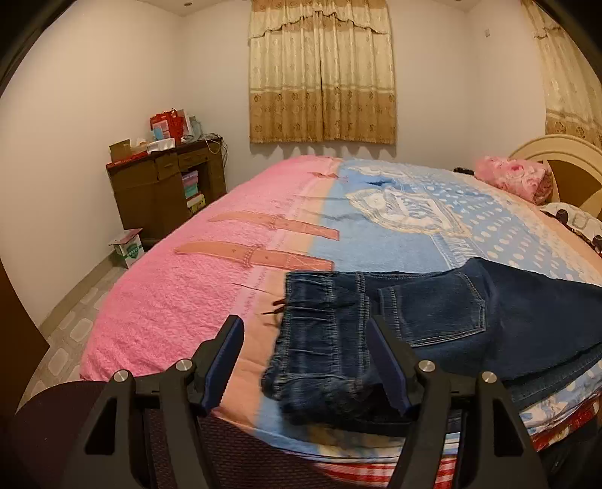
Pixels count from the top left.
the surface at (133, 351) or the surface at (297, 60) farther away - The surface at (297, 60).
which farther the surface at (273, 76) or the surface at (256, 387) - The surface at (273, 76).
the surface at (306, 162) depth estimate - 1.2 meters.
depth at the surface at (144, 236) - 1.6 meters.
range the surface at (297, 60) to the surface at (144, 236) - 2.2 meters.
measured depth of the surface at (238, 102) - 2.0 meters.
